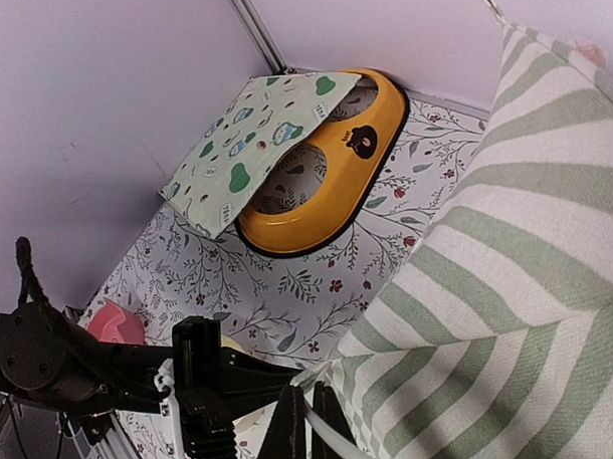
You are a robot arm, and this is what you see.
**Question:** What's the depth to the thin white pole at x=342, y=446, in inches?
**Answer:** 2.4

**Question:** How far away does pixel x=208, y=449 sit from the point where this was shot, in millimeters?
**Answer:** 145

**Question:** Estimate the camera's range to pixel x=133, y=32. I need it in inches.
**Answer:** 19.5

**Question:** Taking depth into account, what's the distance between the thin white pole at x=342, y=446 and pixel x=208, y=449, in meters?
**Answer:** 0.120

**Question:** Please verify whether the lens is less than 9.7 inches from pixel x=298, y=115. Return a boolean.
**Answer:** false

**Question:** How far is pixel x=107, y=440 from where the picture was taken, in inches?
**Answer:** 16.5

